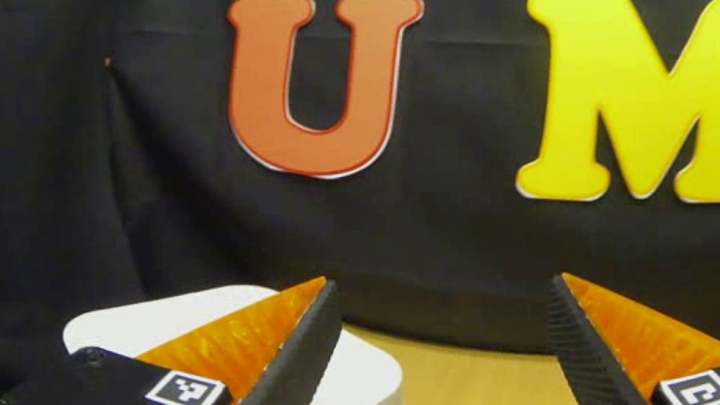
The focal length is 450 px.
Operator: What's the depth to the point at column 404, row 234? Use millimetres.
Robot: 566
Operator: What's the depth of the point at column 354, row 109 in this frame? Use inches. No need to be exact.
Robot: 22
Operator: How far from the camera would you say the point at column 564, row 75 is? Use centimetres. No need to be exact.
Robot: 43
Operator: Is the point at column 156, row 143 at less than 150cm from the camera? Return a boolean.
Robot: True
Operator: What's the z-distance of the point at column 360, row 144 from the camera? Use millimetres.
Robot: 555
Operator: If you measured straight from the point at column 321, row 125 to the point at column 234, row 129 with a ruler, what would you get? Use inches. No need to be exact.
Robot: 6
